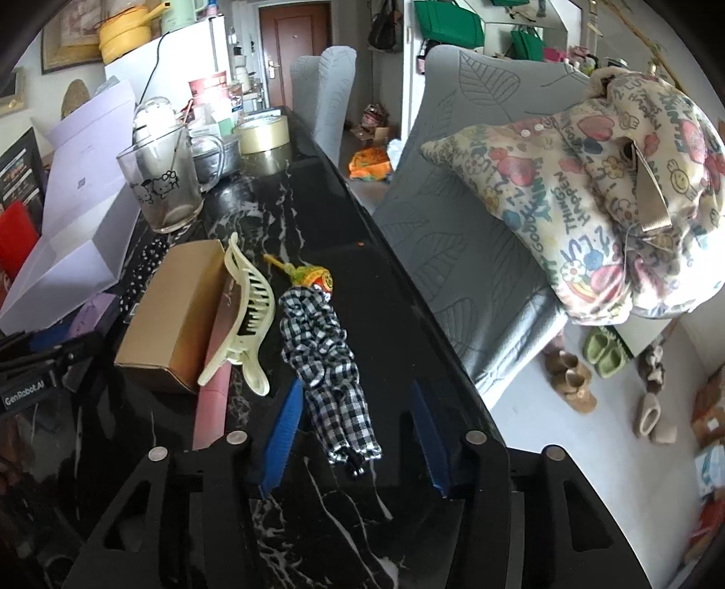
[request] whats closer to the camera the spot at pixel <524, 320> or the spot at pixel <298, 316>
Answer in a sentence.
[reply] In the comparison between the spot at pixel <524, 320> and the spot at pixel <298, 316>, the closer to the camera is the spot at pixel <298, 316>.
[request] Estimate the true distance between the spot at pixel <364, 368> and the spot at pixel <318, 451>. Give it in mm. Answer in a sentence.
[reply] A straight line from the spot at pixel <364, 368> to the spot at pixel <318, 451> would be 53mm long.
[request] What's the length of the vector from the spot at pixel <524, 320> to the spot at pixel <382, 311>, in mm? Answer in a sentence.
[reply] Going straight from the spot at pixel <524, 320> to the spot at pixel <382, 311> covers 176mm.
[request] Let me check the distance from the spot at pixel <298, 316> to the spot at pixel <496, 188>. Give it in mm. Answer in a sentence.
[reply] The distance separating the spot at pixel <298, 316> and the spot at pixel <496, 188> is roughly 189mm.
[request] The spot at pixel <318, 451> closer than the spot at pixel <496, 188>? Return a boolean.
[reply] true
